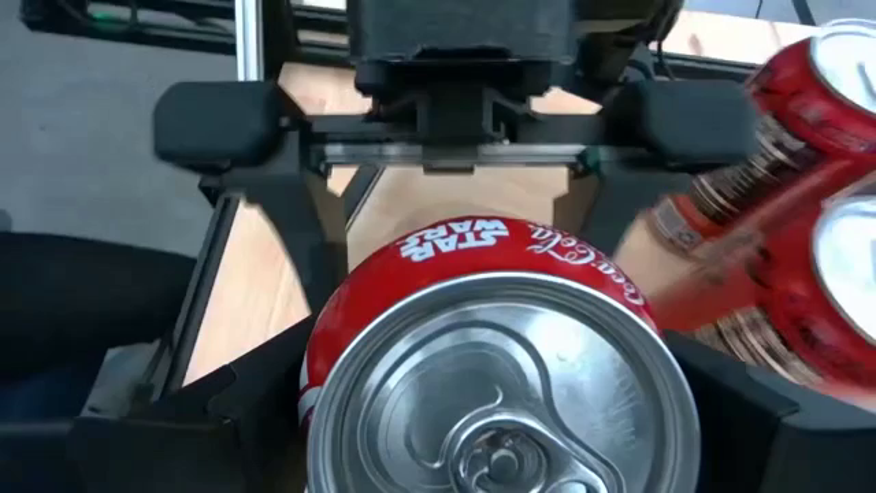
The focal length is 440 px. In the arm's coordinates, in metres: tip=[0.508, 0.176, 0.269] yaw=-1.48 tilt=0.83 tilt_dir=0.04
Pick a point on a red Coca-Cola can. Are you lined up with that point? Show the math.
Red Coca-Cola can: at (776, 307)
Where the gripper would land if lowered vertically: (478, 323)
Error right in the image ≈ 0.106 m
Error up in the image ≈ 0.016 m
Image right, in the arm's axes = (cos(yaw), sin(yaw)) = (cos(-1.48), sin(-1.48)) = (0.091, -0.996)
Image up, in the arm's axes = (-sin(yaw), cos(yaw)) = (0.996, 0.091)
Move = error right × image right + error up × image up = 0.106 × (0.091, -0.996) + 0.016 × (0.996, 0.091) = (0.026, -0.104) m
Target = tip + move = (0.508, 0.176) + (0.026, -0.104) = (0.534, 0.072) m
Length of the move = √(0.026² + (-0.104)²) = 0.107 m
Lined up (within 0.02 m)? 0.107 ≥ 0.02, so no
